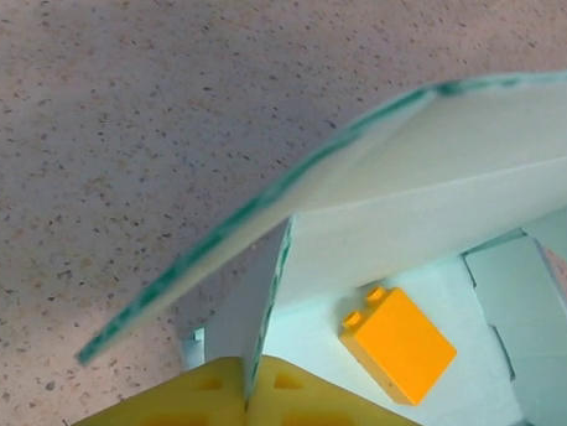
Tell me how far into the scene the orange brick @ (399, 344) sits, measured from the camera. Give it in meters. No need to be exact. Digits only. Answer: 0.21
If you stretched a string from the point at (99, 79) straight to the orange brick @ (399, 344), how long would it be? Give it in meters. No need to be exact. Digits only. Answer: 0.19
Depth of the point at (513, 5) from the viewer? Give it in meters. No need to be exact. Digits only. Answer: 0.37
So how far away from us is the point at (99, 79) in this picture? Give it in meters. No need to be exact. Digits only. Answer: 0.23
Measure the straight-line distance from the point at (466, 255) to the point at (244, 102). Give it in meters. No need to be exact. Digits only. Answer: 0.14
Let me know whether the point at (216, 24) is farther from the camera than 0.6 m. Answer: No.
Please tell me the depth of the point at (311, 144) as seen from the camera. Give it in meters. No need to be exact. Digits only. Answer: 0.26
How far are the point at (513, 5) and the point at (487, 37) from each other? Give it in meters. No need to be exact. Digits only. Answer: 0.05
